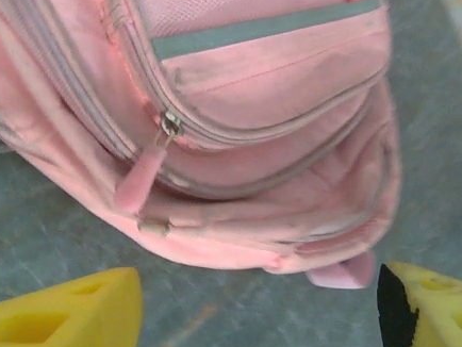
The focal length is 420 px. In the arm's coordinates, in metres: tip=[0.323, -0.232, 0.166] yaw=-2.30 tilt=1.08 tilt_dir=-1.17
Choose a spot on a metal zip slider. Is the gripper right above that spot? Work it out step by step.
Metal zip slider: at (133, 192)
Going straight down, the gripper lands at: (67, 318)
Error right in the picture: about -0.002 m
Error up in the picture: about 0.044 m
Picture right, in the arm's axes = (cos(yaw), sin(yaw)) = (cos(-2.30), sin(-2.30)) = (-0.666, -0.746)
Picture up, in the arm's axes = (-sin(yaw), cos(yaw)) = (0.746, -0.666)
Move = error right * picture right + error up * picture up = -0.002 * (-0.666, -0.746) + 0.044 * (0.746, -0.666) = (0.034, -0.028) m
Goal = tip + move = (0.323, -0.232) + (0.034, -0.028) = (0.357, -0.260) m
Length of the move = sqrt(0.034^2 + (-0.028)^2) = 0.044 m
Lined up (within 0.02 m)? 0.044 >= 0.02, so no
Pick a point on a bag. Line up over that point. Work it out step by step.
Bag: at (170, 39)
Going straight down, the gripper lands at: (67, 318)
Error right in the picture: about -0.003 m
Error up in the picture: about 0.104 m
Picture right, in the arm's axes = (cos(yaw), sin(yaw)) = (cos(-2.30), sin(-2.30)) = (-0.666, -0.746)
Picture up, in the arm's axes = (-sin(yaw), cos(yaw)) = (0.746, -0.666)
Move = error right * picture right + error up * picture up = -0.003 * (-0.666, -0.746) + 0.104 * (0.746, -0.666) = (0.080, -0.067) m
Goal = tip + move = (0.323, -0.232) + (0.080, -0.067) = (0.403, -0.299) m
Length of the move = sqrt(0.080^2 + (-0.067)^2) = 0.104 m
Lined up before moving (within 0.02 m)? 0.104 >= 0.02, so no
